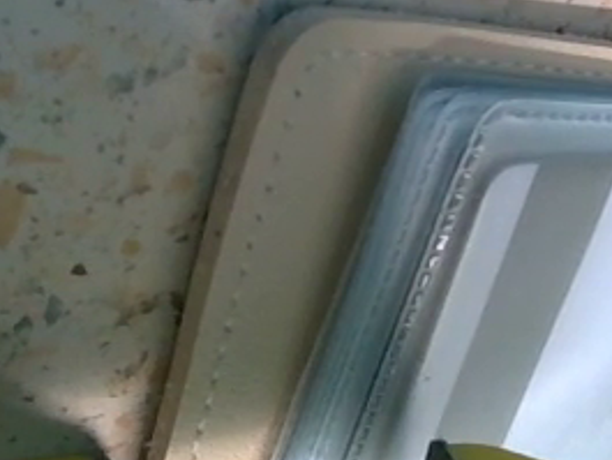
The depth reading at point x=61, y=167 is three inches.
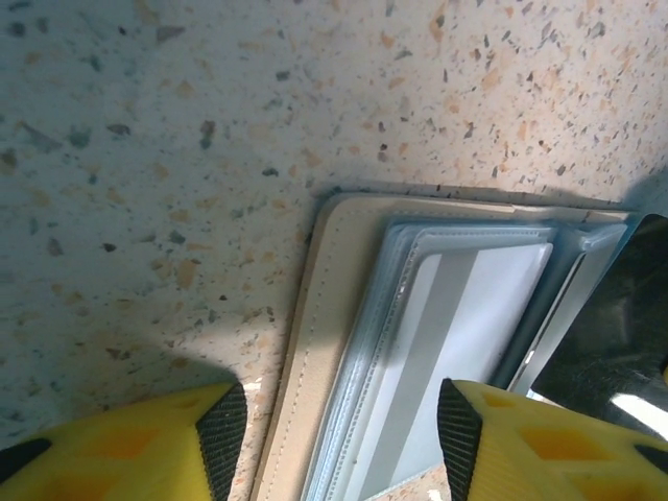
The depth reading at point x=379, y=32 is three inches.
